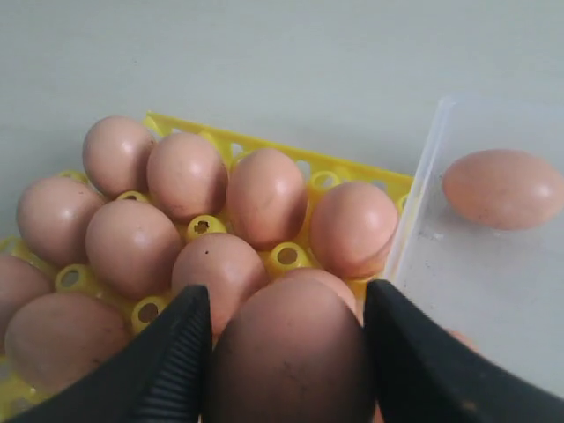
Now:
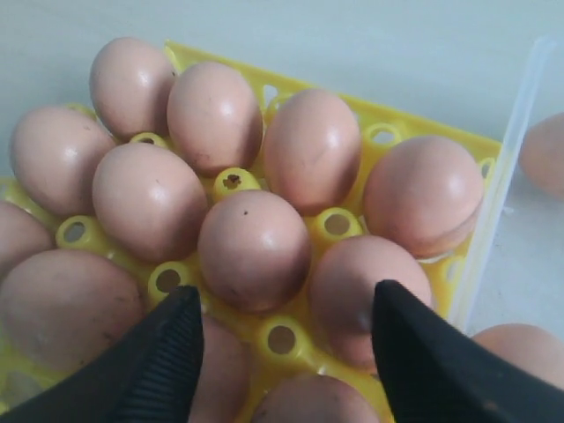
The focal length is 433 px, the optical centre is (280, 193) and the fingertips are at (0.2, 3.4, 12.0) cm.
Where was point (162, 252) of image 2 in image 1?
[142, 289]
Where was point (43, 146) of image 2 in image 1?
[45, 210]
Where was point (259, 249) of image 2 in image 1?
[219, 281]
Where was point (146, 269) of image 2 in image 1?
[129, 304]
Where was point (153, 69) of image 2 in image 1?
[135, 140]
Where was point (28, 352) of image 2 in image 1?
[30, 380]
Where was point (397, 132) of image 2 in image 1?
[335, 177]
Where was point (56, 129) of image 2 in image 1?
[56, 196]
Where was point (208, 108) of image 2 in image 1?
[180, 170]
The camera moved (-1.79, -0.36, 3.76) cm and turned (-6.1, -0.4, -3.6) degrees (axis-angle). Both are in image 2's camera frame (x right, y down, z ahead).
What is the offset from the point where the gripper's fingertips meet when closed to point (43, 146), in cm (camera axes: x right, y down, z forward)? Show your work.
In image 1: (45, 210)
Lens distortion: small
Without the rotation = (45, 210) rotated by (6.1, 0.4, 3.6) degrees = (49, 149)
Shift in x = 49 - 43 = 6 px, too small to triangulate
Estimated depth ≈ 16.9 cm
Right of the camera ≈ -9.1 cm
Down from the camera ≈ -1.8 cm
From the fingertips = (right, down, depth) - fingertips = (-9.1, -1.8, 16.9) - (0.2, 3.4, 12.0) = (-9.3, -5.2, 4.9) cm
Would the fingertips close on that exact spot? no
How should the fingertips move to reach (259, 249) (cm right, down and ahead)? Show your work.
In image 1: (219, 281)
Lens distortion: small
Without the rotation = (219, 281) rotated by (6.1, 0.4, 3.6) degrees = (219, 230)
Shift in x = 219 - 259 = -40 px
Pixels from centre = 219 - 280 = -61 px
Depth = (focal length × move right - pixels from centre × move ahead) / shift = (433 × (-1.79) - (-61) × 3.76) / (-40) = (-775.07 - (-229.36)) / (-40) = -545.71 / (-40) = 13.6 cm
Right of the camera = (x - centre x) × depth / focal length = (259 - 280) × 13.6 / 433 = -0.7 cm
Down from the camera = (y - centre y) × depth / focal length = (249 - 193) × 13.6 / 433 = 1.8 cm
From the fingertips = (right, down, depth) - fingertips = (-0.7, 1.8, 13.6) - (0.2, 3.4, 12.0) = (-0.9, -1.6, 1.6) cm
Would the fingertips close on that exact spot? no
